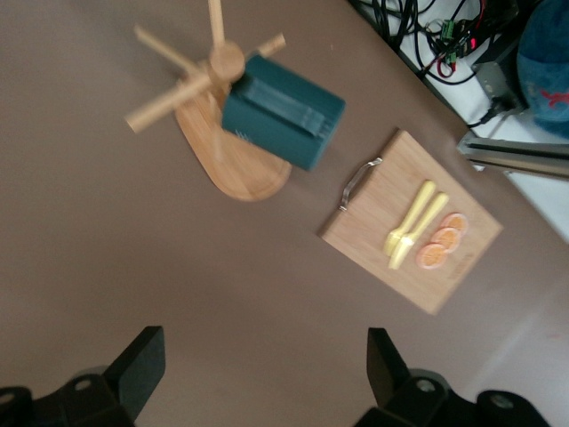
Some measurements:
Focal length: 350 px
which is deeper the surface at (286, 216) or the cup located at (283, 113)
Between the surface at (286, 216) and the cup located at (283, 113), the more distant from the lens is the surface at (286, 216).
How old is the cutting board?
Can't tell from the photo.
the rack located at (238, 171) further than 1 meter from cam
no
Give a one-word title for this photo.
Tabletop
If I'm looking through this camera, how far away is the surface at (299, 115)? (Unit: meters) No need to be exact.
From the lens, the surface at (299, 115) is about 0.29 meters away.
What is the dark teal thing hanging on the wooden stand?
A mug
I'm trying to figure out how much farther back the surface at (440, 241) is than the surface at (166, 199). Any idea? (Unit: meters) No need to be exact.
The surface at (440, 241) sits deeper in the scene than the surface at (166, 199), by 0.14 meters.
